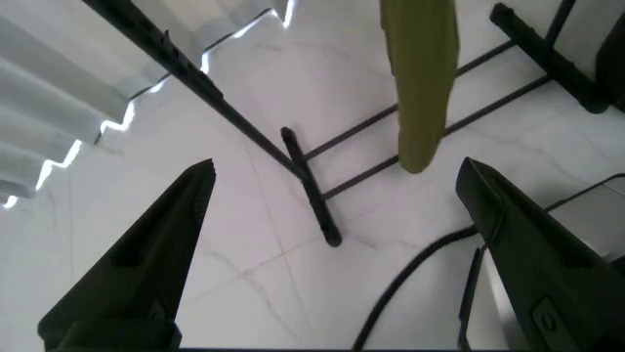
Question: is the camera less than 300 millimetres away from the spot at (x=382, y=303)
A) No
B) Yes
Answer: A

Question: Is the spot at (x=274, y=198) or is the spot at (x=429, y=195) the farther one from the camera?
A) the spot at (x=429, y=195)
B) the spot at (x=274, y=198)
Answer: B

Question: Tell me whether the spot at (x=359, y=161) is closer to the camera than the spot at (x=116, y=70).
A) No
B) Yes
Answer: B

Question: Need depth of the spot at (x=20, y=154) from the camera.
A) 457 millimetres
B) 1246 millimetres
C) 755 millimetres
D) 277 millimetres
Answer: B

Question: I'm wondering how far the spot at (x=429, y=195) is from the spot at (x=20, y=154).
A) 2729 millimetres
B) 1524 millimetres
Answer: B

Question: Depth of the spot at (x=343, y=282) from the viewer?
A) 516 millimetres
B) 324 millimetres
C) 822 millimetres
D) 1308 millimetres
Answer: C

Question: Please compute the straight-line distance between the spot at (x=382, y=303) and the spot at (x=274, y=198).
A) 426 millimetres
B) 197 millimetres
C) 91 millimetres
Answer: A

